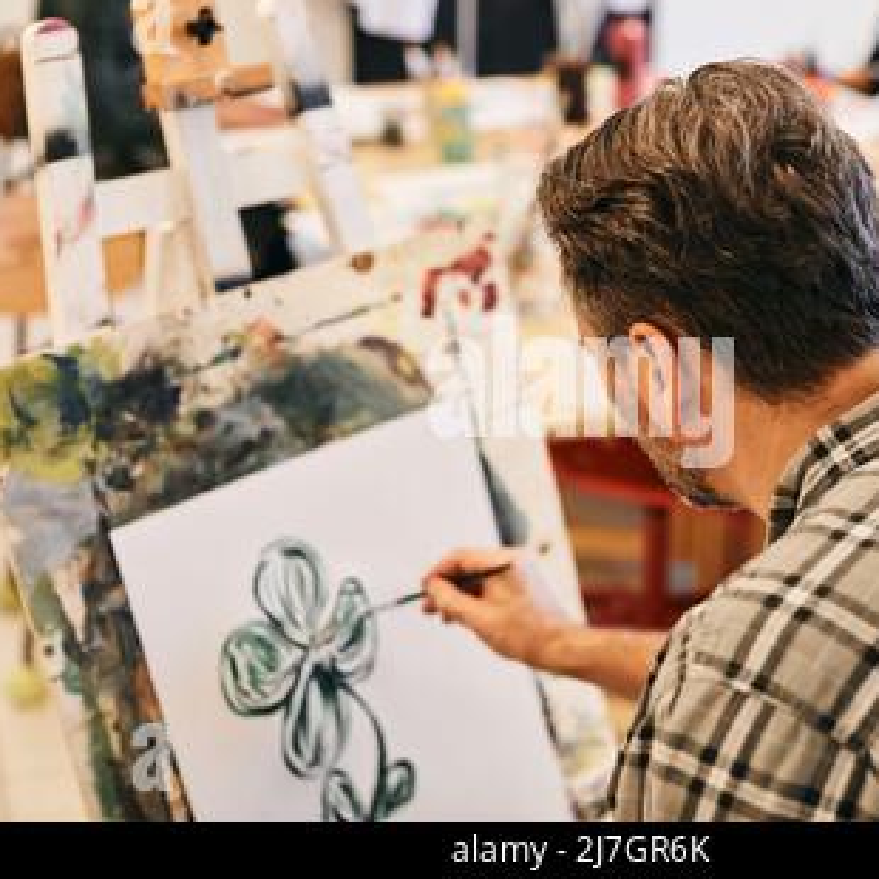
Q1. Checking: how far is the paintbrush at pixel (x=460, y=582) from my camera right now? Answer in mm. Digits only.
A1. 1883

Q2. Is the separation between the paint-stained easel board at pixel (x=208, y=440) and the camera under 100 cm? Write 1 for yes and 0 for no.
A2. 0

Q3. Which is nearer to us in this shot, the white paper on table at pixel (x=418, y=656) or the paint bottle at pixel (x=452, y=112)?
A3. white paper on table

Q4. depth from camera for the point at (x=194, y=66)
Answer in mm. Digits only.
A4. 1826

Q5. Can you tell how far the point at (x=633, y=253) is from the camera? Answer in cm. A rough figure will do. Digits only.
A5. 150

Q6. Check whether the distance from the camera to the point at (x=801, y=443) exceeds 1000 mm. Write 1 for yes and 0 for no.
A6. 1

